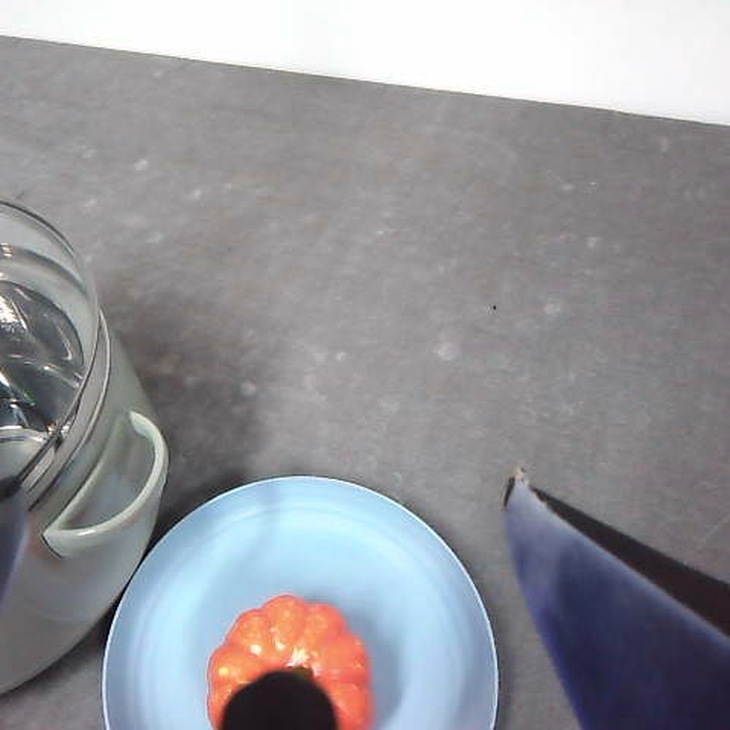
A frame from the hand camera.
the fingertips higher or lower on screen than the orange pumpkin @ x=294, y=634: Higher.
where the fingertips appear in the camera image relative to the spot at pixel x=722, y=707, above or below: Above.
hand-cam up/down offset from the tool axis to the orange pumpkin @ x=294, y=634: Down 165 millimeters.
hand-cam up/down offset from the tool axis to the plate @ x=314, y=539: Down 174 millimeters.
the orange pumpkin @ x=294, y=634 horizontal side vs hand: Right.
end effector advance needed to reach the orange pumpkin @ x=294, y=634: 141 millimeters.
